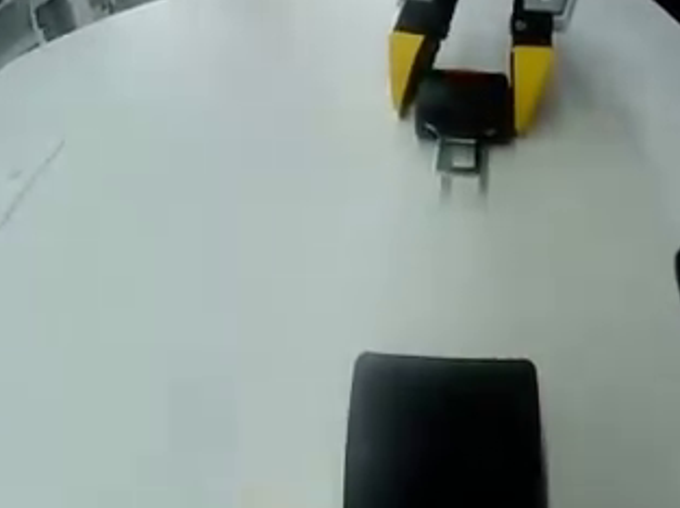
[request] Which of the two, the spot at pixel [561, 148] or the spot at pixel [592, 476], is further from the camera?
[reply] The spot at pixel [561, 148]
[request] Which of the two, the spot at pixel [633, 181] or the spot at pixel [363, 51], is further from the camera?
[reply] The spot at pixel [363, 51]
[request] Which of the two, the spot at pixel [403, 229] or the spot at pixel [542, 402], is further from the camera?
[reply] The spot at pixel [403, 229]
